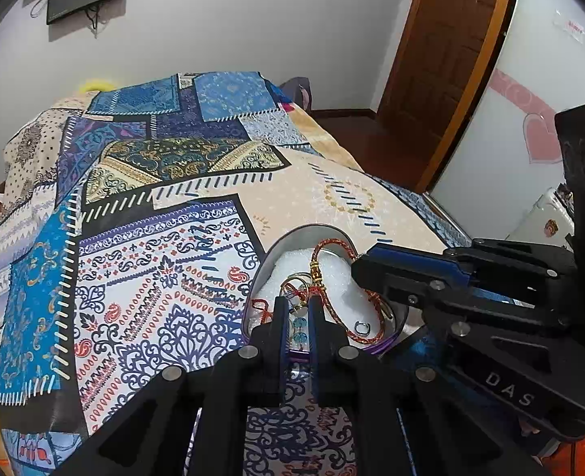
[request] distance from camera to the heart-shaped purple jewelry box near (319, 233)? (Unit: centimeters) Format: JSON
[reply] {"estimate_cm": 18.0}
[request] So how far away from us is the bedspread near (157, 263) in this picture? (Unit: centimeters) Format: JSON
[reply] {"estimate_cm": 17.9}
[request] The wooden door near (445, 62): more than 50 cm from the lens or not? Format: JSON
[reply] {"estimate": true}
